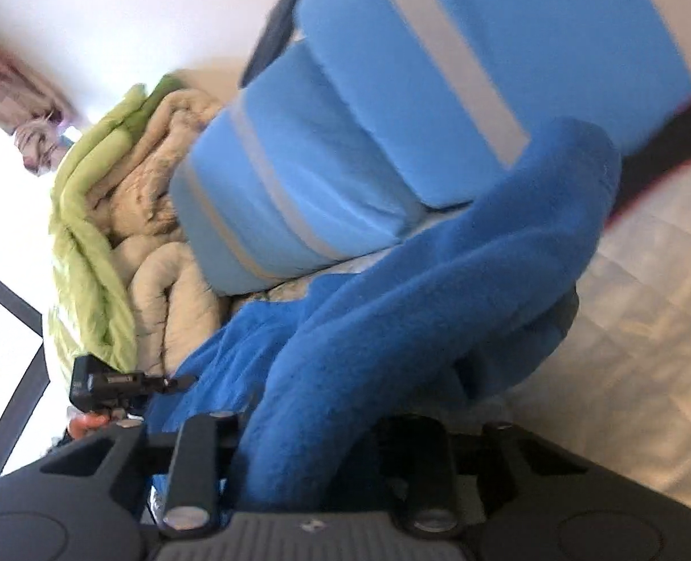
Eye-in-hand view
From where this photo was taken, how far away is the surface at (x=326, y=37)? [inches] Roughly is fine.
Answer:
That's 17 in.
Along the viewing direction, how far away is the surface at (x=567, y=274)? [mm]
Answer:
Around 92 mm.
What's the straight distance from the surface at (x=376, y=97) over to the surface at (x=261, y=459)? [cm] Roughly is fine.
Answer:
Around 45 cm.
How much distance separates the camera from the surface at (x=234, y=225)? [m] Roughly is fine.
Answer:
0.78 m or so.
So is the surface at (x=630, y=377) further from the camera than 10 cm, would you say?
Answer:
yes
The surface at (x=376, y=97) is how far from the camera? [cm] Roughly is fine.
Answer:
Estimated at 45 cm.
